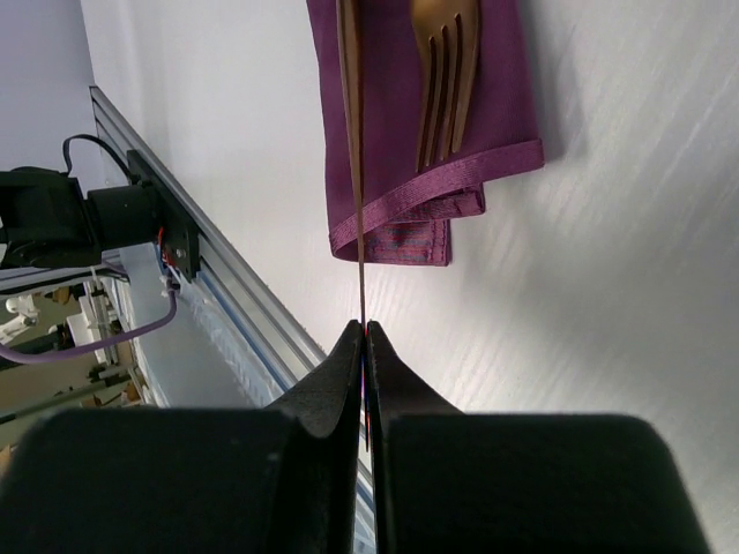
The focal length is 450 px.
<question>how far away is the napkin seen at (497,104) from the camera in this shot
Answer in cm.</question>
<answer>Somewhere near 12.7 cm.</answer>
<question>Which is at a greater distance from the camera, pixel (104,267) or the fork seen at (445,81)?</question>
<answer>That's pixel (104,267).</answer>
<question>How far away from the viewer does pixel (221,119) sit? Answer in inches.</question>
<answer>12.5 in, roughly.</answer>
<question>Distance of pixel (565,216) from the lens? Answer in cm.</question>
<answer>That's 13.7 cm.</answer>
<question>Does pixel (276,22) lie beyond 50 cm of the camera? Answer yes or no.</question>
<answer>no</answer>
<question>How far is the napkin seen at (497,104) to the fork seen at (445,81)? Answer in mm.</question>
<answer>About 19 mm, straight-line.</answer>
